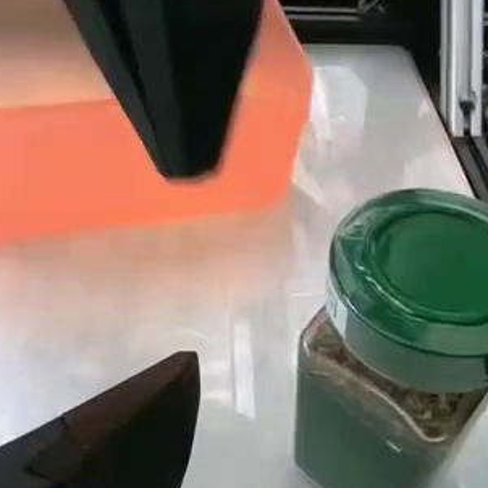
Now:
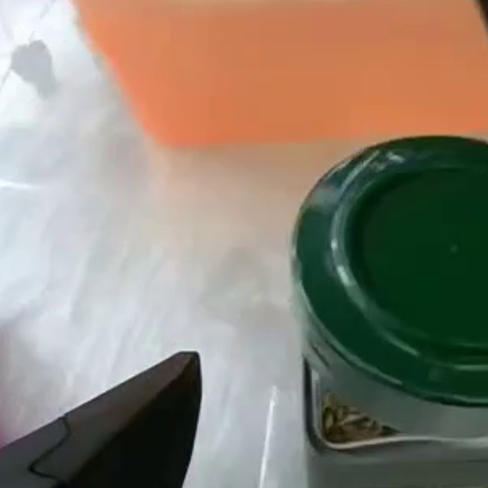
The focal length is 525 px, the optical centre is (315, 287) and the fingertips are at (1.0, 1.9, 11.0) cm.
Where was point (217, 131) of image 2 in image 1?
[6, 230]
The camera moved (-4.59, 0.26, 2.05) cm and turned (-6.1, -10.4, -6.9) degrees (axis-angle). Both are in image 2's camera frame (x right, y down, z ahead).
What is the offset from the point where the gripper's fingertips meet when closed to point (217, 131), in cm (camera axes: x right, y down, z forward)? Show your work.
Match in image 1: (6, 230)
Lens distortion: small
Corrected for the turn = (6, 230) rotated by (6.1, 10.4, 6.9) degrees = (130, 150)
Shift in x = 130 − 217 = -87 px
Pixels from centre = 130 − 315 = -185 px
Depth = (focal length × move right − pixels from centre × move ahead) ÷ shift = (525 × (-4.59) − (-185) × 2.05) ÷ (-87) = (-2409.75 − (-379.25)) ÷ (-87) = -2030.5 ÷ (-87) = 23.3 cm
Right of the camera = (x − centre x) × depth ÷ focal length = (217 − 315) × 23.3 ÷ 525 = -4.3 cm
Down from the camera = (y − centre y) × depth ÷ focal length = (131 − 287) × 23.3 ÷ 525 = -6.9 cm
Offset = (right, down, depth) − fingertips = (-4.3, -6.9, 23.3) − (1.0, 1.9, 11.0) = (-5.3, -8.8, 12.3) cm
Would the fingertips close on that exact spot? no
